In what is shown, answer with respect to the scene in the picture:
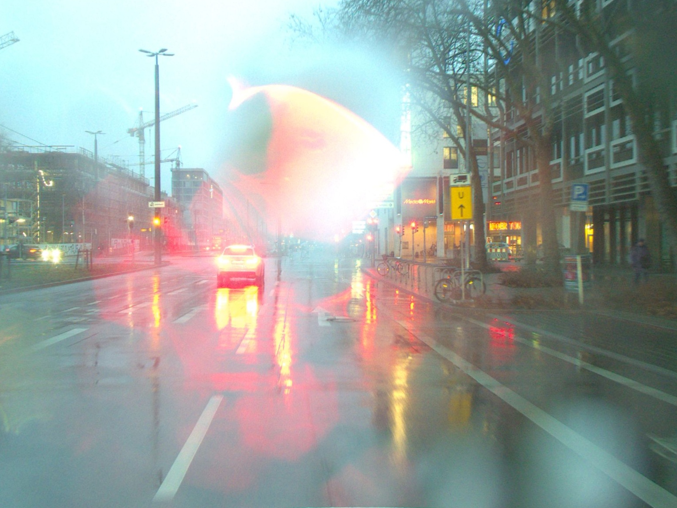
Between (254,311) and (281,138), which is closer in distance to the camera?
(254,311)

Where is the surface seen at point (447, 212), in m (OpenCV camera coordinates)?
(3.06, -1.11, 19.97)

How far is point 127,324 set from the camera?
4954 centimetres

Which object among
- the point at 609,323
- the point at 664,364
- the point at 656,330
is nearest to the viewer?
the point at 664,364

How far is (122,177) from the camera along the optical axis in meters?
49.4

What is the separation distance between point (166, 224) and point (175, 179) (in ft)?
10.4

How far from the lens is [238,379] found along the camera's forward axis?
820 cm

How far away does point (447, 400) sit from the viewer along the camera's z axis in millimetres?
19922

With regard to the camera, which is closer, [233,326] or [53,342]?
[53,342]

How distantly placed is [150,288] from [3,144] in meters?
26.1

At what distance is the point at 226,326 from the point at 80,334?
16472mm

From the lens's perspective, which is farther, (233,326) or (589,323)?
(233,326)

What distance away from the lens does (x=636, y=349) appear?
11.2 metres

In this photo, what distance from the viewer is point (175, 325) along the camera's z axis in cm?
5050

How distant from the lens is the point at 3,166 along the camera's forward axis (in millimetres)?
24645

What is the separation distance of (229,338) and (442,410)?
11.4 meters

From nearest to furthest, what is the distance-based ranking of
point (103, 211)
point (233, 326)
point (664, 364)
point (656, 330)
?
point (664, 364) → point (656, 330) → point (233, 326) → point (103, 211)

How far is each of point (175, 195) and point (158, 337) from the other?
31.6ft

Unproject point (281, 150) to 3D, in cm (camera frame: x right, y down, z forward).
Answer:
(-409, -708, 5082)

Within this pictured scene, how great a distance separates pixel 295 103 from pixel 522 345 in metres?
35.5

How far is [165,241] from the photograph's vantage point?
50.4m

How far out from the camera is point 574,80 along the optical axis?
1744 centimetres

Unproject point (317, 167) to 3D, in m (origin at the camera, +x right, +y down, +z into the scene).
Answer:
(-1.53, -5.97, 51.02)
